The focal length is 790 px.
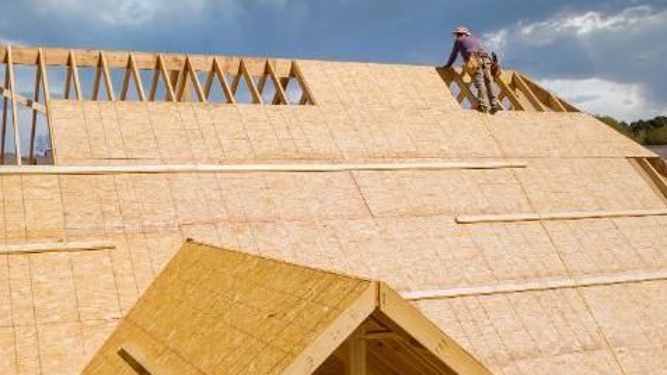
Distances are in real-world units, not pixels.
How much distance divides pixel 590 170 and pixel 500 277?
610 centimetres

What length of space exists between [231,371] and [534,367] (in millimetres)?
7157

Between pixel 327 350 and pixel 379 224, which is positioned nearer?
pixel 327 350

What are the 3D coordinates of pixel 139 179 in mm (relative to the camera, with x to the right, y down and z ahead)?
(-3788, -140, 15933)

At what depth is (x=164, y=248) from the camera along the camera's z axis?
14.3m

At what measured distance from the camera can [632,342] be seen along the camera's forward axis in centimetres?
1406

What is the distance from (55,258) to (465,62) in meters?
12.9

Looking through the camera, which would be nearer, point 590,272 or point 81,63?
point 590,272

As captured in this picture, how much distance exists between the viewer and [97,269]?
13607mm

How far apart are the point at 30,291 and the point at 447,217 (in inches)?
322

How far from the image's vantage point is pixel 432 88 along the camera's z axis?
2183cm

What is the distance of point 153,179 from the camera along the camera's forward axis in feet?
52.5

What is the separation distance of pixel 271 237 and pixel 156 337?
5.14 meters

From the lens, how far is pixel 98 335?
40.2 feet

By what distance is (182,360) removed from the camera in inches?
344

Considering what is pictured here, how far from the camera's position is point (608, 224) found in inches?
687

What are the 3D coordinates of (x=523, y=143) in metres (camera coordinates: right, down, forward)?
(4.93, -1.15, 20.23)

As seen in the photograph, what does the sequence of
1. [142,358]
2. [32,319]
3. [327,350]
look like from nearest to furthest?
[327,350], [142,358], [32,319]

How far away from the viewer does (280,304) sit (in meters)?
8.14

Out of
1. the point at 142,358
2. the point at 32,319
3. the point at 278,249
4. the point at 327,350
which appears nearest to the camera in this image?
the point at 327,350

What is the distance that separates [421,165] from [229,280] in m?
8.71

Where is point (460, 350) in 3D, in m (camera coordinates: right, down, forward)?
(1.19, 1.53, 7.25)
